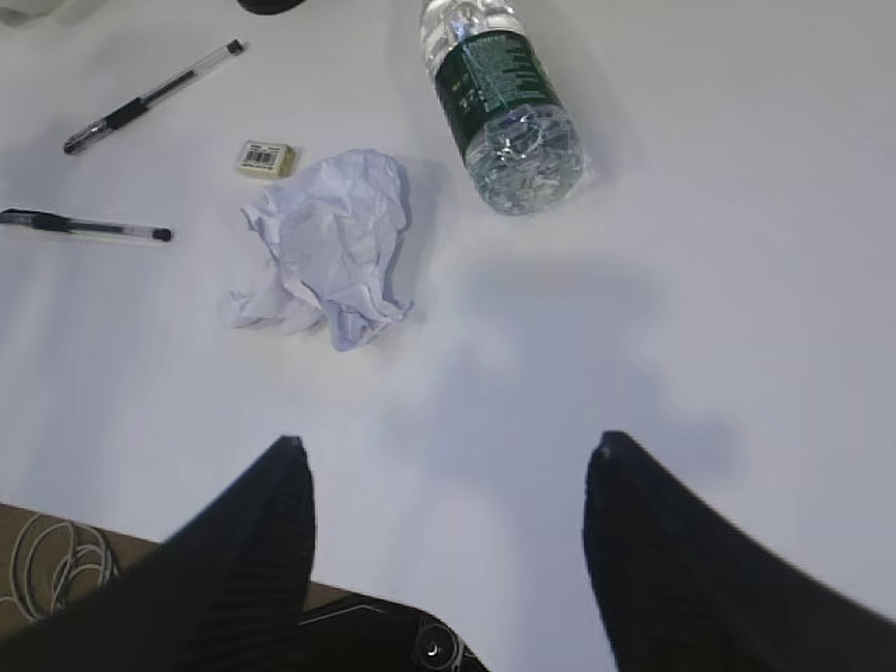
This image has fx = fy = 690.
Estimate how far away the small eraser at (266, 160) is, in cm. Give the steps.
Real span ~ 3.6 cm
Edges: (239, 158), (295, 164)
Span in pixels = sqrt((295 - 239)**2 + (164 - 158)**2) = 56 px
Depth = focal length * real span / span in pixels = 690 * 3.6 / 56 = 44.4 cm
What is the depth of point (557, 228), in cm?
37.5
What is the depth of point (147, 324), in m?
0.44
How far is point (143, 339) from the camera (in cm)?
43.5
